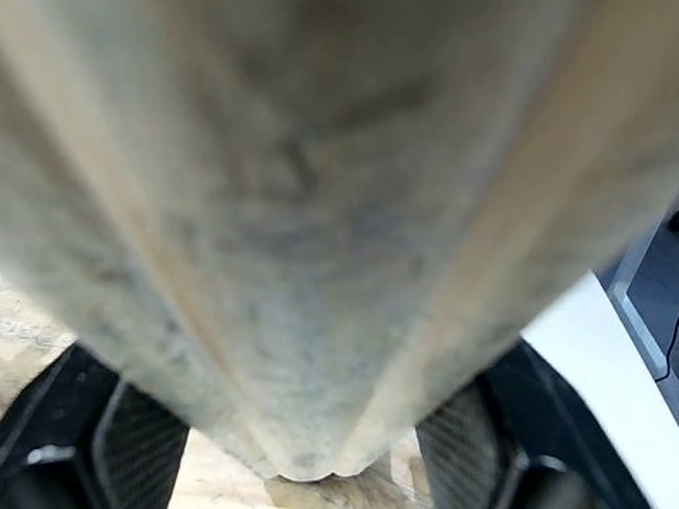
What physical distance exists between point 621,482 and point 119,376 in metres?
0.068

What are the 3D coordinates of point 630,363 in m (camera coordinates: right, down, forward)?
(0.176, 0.066, 0.272)

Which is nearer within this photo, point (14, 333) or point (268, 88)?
point (268, 88)

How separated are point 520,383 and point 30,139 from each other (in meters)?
0.066

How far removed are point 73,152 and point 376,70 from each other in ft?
0.092

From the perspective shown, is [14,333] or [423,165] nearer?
[423,165]

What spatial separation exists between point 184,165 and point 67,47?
1.3 cm

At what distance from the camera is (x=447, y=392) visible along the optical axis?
0.067 metres

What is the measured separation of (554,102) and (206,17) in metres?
0.029

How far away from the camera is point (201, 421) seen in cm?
7.2

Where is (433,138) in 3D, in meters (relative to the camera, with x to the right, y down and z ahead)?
(0.008, -0.010, 0.038)

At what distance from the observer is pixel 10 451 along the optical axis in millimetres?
55

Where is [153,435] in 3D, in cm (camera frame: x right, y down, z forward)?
(-2.9, 2.9, 6.7)

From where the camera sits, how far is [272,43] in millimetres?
33

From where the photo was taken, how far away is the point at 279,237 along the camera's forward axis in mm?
43

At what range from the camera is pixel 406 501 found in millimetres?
131

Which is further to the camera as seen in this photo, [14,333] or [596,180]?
[14,333]

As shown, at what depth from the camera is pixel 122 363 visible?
0.197 feet

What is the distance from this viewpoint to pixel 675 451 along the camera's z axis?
0.717 ft

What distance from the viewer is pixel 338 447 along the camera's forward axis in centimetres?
8.1
